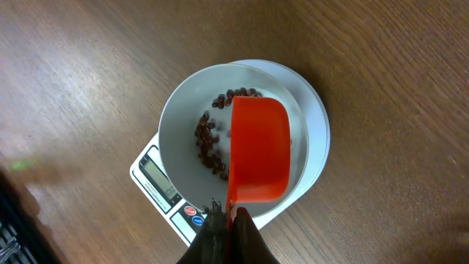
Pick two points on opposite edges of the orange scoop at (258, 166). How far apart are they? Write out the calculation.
True span ≈ 3.1 cm
Endpoints: (230, 165), (290, 169)
Apparent span = √((290 - 230)² + (169 - 165)²) = 60 px
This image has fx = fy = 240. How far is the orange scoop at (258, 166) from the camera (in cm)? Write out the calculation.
Distance = focal length × true span / apparent span = 240 × 3.1 / 60 = 12.4 cm
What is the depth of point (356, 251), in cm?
24.2
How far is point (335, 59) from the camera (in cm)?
23.4
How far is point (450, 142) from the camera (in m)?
0.214
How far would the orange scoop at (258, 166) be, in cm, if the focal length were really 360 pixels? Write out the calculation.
Distance = focal length × true span / apparent span = 360 × 3.1 / 60 = 18.6 cm
